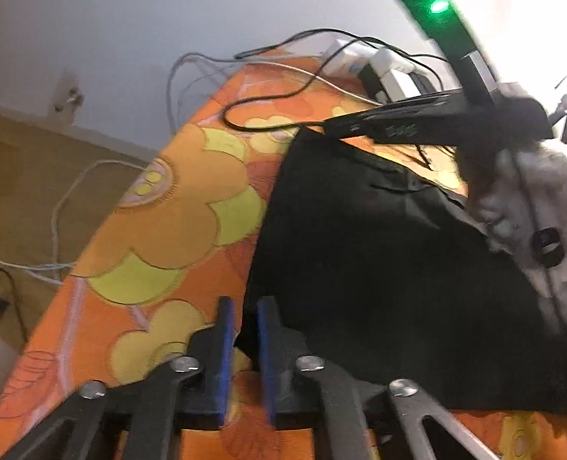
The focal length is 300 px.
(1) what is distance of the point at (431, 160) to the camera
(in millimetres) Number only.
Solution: 298
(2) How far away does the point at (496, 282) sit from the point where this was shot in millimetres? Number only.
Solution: 202
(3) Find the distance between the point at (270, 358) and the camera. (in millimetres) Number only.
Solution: 84
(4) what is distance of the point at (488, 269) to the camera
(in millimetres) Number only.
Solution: 210
